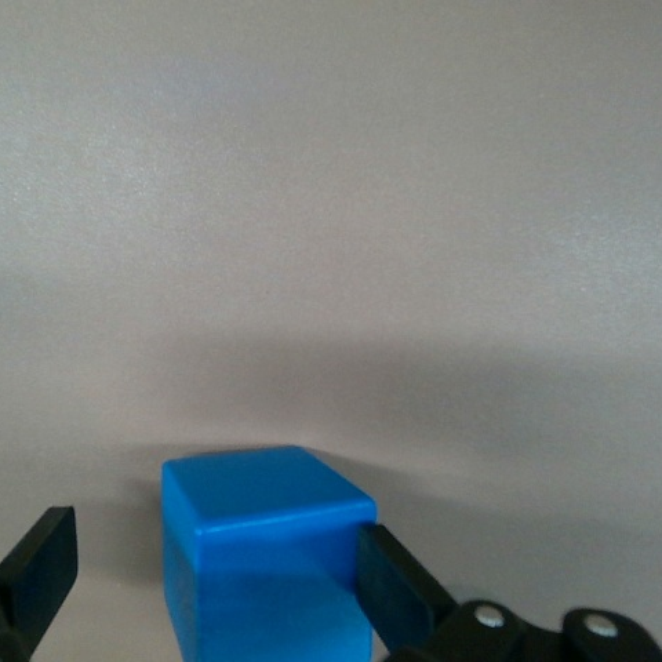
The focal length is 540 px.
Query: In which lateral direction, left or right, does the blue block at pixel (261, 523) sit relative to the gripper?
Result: Right for the blue block at pixel (261, 523).
